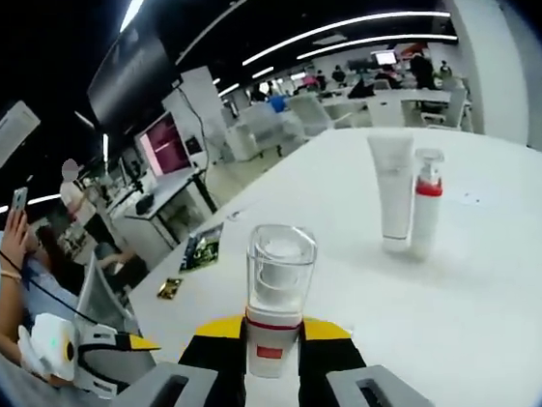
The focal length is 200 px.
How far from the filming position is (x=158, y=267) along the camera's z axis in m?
0.495

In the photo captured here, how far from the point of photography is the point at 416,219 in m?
0.223

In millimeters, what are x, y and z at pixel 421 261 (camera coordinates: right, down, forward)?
(235, 83, 245)

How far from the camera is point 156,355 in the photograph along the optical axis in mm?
250

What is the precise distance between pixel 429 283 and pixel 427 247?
0.054 m

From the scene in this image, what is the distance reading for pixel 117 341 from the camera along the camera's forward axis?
6.41 inches

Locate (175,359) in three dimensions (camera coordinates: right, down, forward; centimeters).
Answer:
(-16.3, 25.5, 23.9)

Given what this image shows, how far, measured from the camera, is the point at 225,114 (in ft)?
12.161

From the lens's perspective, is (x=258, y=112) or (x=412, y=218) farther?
(x=258, y=112)

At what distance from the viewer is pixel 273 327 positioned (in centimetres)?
8.4

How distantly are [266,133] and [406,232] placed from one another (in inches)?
103.97

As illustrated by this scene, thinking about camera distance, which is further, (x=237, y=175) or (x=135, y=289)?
(x=237, y=175)

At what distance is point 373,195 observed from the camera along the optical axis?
17.05 inches

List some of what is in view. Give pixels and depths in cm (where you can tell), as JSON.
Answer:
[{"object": "person", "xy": [16, 272]}, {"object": "tall bottle", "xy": [278, 296], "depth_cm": 8.0}, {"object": "red-collared pump bottle", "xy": [424, 203], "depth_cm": 20.2}, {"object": "white tube", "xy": [391, 188], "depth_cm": 22.9}]

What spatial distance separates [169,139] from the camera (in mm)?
655

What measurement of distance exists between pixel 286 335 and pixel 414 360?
200 millimetres

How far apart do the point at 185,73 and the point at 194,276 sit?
492.8cm

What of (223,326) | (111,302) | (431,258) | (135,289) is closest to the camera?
(223,326)
